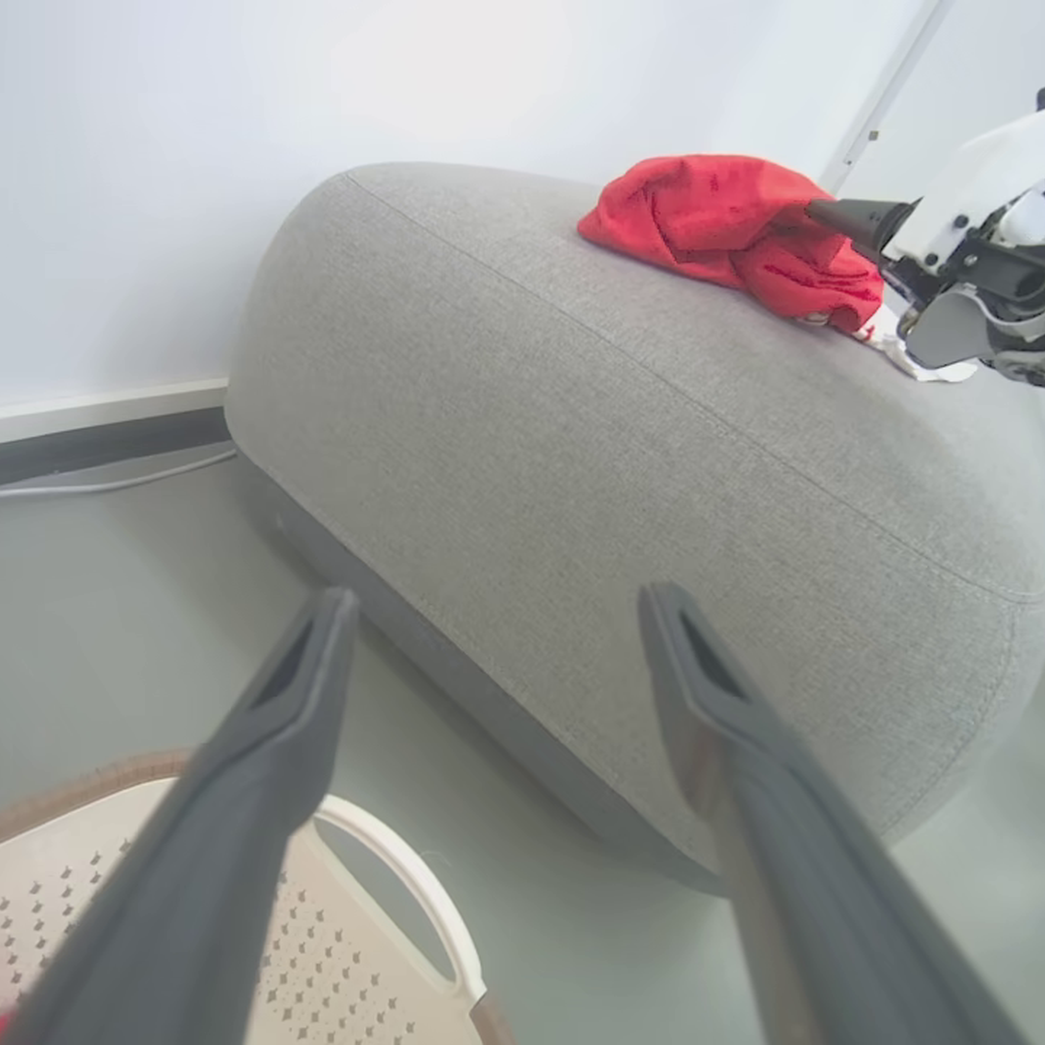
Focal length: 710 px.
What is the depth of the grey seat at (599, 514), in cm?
42.4
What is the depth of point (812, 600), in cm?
33.1
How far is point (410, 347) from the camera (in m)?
0.429
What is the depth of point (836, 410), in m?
0.356
